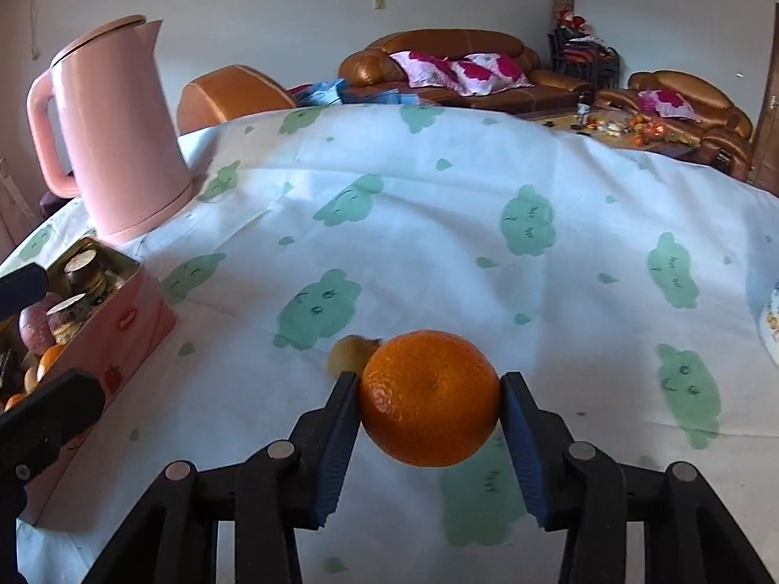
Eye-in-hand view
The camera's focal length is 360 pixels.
Is the orange @ x=430, y=383 narrow enough to fit between the fingers when they open to 9 cm? Answer yes or no.
Yes.
If someone slid the open pink tin @ x=130, y=318 over to the cloud-print cloth @ x=483, y=176, would it travel up or down in the frame?
up
In the photo, is the open pink tin @ x=130, y=318 further right or further left than the small brown fruit @ x=349, y=353?
left
For the orange @ x=430, y=383, the stationary target, which direction must the open pink tin @ x=130, y=318 be moved horizontally in the image?
right
If the open pink tin @ x=130, y=318 were picked up and set down at the cloud-print cloth @ x=483, y=176, which way would it have moved across the image: left or right?
right
When the orange @ x=430, y=383 is moved over to the open pink tin @ x=130, y=318, does it end up farther from the camera or closer to it?
farther
If the gripper picked up the small brown fruit @ x=349, y=353, would it bring it closer to the camera or farther from the camera to place it at the cloud-print cloth @ x=483, y=176?
farther
